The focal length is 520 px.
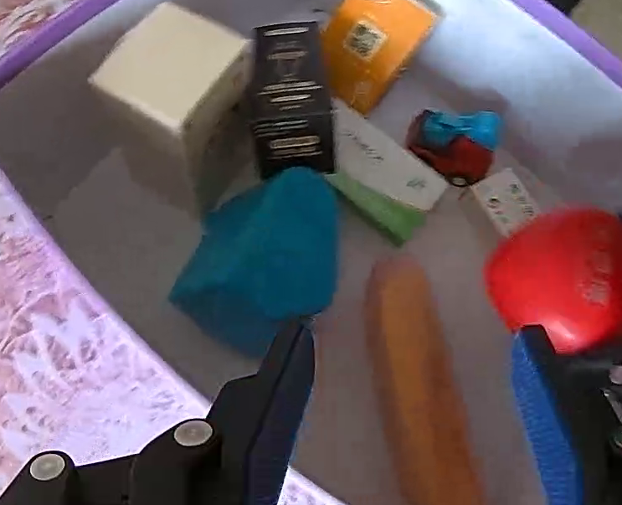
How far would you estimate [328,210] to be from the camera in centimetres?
23.6

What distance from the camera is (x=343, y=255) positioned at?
0.280m

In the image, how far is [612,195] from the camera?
28.3cm

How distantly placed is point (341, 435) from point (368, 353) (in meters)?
0.045

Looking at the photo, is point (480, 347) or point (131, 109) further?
point (480, 347)

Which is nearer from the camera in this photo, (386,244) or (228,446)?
(228,446)

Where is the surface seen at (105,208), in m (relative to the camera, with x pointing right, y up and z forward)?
(-0.116, 0.022, 0.275)

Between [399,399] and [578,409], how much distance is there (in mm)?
144

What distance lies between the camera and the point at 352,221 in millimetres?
286

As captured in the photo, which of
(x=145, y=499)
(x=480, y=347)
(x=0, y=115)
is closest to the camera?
(x=145, y=499)

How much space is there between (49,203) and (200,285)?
12.0cm

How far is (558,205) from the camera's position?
1.027 ft

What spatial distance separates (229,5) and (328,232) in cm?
14.8

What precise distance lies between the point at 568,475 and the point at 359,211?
22.0 cm

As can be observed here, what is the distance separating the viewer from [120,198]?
0.911ft

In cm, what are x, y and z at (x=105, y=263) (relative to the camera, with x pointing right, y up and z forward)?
(-11.2, -0.8, 26.5)

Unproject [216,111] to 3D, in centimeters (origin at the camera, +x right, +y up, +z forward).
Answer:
(-4.1, 5.8, 21.1)

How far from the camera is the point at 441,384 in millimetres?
220

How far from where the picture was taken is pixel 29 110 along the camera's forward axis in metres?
0.201

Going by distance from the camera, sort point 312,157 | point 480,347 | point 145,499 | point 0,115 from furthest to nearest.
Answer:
point 480,347 > point 312,157 > point 0,115 > point 145,499

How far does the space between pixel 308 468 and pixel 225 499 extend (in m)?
0.182

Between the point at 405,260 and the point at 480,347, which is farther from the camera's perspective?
the point at 480,347

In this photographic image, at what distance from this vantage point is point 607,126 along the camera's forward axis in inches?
9.74
